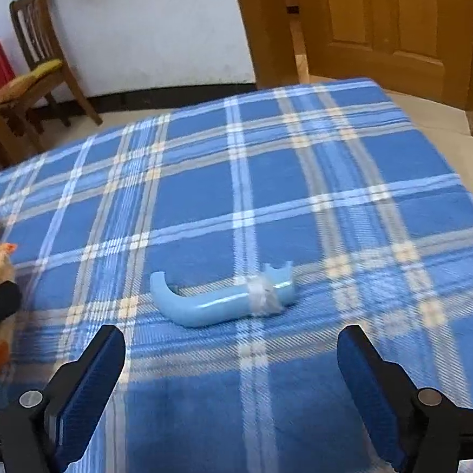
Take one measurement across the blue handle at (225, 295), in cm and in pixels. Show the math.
Actual size ≈ 6.9 cm
Edge pixels: (152, 301), (295, 290)
Size in pixels = √((295 − 152)² + (301 − 290)²) = 143 px
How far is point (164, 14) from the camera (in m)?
1.15
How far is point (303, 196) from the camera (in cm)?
20.1
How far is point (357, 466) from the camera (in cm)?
10.1
